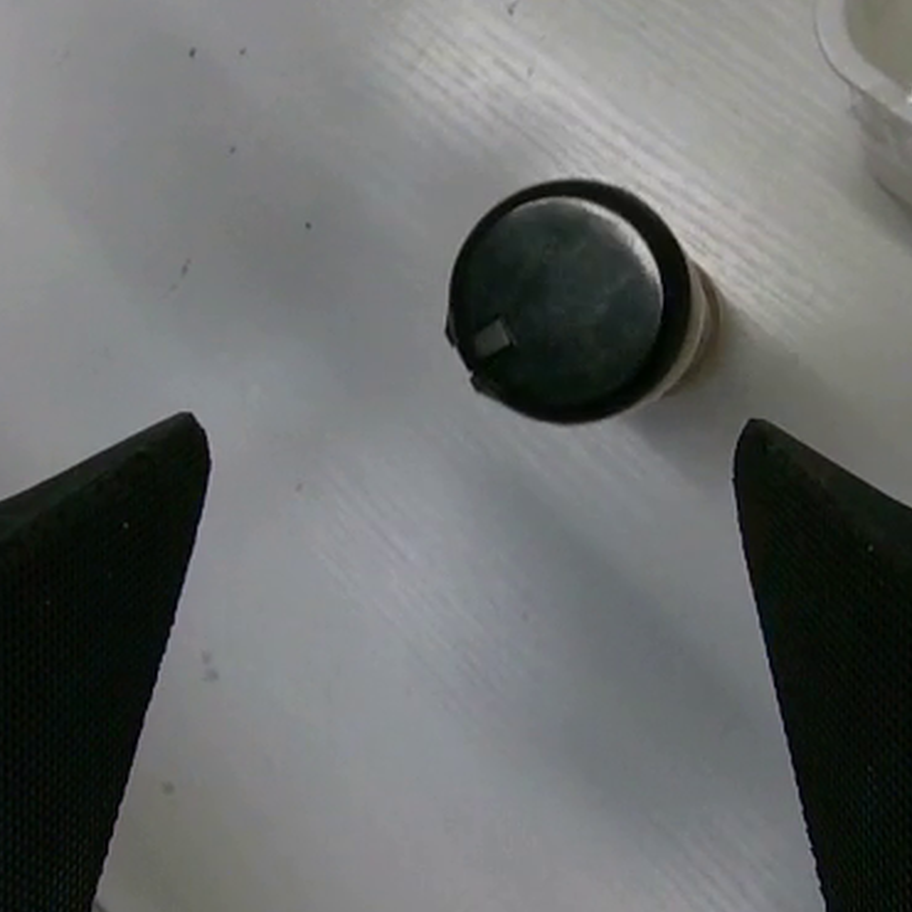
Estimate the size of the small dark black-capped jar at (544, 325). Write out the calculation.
True size: about 4.0 cm
Opposite edges: (472, 378), (672, 234)
Size in the image = sqrt((672 - 472)^2 + (378 - 234)^2) = 246 px
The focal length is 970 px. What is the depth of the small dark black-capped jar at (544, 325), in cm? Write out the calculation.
Distance from the camera = focal length * true size / size in the image = 970 * 4.0 / 246 = 15.8 cm
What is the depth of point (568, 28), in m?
0.267
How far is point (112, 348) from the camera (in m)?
0.304
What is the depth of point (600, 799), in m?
0.255
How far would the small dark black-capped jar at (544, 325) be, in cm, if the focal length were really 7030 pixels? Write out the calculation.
Distance from the camera = focal length * true size / size in the image = 7030 * 4.0 / 246 = 114.3 cm
